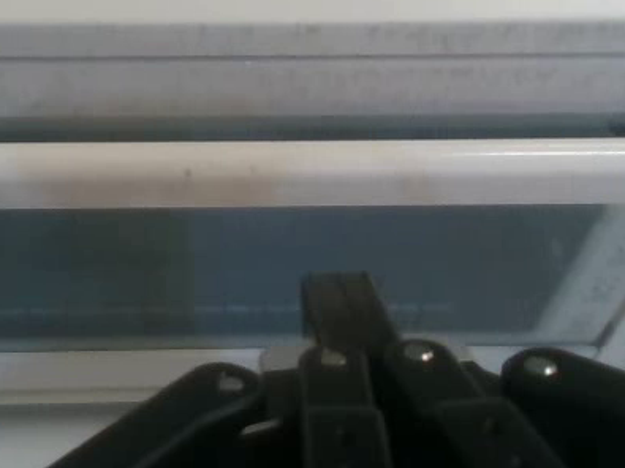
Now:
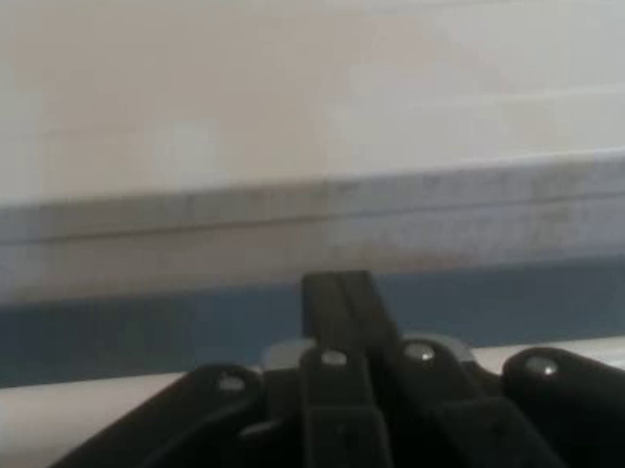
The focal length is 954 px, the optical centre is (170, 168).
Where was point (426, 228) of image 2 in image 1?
[369, 75]
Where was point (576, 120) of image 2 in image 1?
[478, 0]
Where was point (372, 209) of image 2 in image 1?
[331, 54]
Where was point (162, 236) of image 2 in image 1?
[180, 63]
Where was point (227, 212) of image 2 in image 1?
[228, 46]
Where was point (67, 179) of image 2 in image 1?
[118, 12]
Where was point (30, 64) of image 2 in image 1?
out of view
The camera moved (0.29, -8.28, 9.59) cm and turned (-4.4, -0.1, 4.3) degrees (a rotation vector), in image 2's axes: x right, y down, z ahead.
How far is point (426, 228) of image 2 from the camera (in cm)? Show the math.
Same point in image 1: (369, 75)
Lens distortion: small
Without the rotation = (369, 75) rotated by (4.4, 0.1, -4.3) degrees = (363, -15)
Parallax in y = -15 - 228 = -243 px
Pixels from centre = -15 - 168 = -183 px
Depth = (focal length * move down - pixels from centre * move ahead) / parallax = (954 * (-8.28) - (-183) * 9.59) / (-243) = (-7899.12 - (-1754.97)) / (-243) = -6144.15 / (-243) = 25.3 cm
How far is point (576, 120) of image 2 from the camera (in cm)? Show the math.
Same point in image 1: (478, 0)
Lens distortion: small
Without the rotation = (478, 0) rotated by (4.4, 0.1, -4.3) degrees = (469, -100)
Parallax in y = -100 - 120 = -220 px
Pixels from centre = -100 - 168 = -268 px
Depth = (focal length * move down - pixels from centre * move ahead) / parallax = (954 * (-8.28) - (-268) * 9.59) / (-220) = (-7899.12 - (-2570.12)) / (-220) = -5329 / (-220) = 24.2 cm
